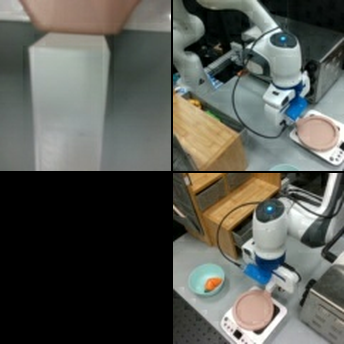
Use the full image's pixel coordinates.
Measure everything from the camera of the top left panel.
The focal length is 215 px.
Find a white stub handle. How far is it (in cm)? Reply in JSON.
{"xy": [69, 107], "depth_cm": 5.6}
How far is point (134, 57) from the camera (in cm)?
12.9
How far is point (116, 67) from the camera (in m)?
0.13
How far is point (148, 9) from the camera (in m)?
0.09
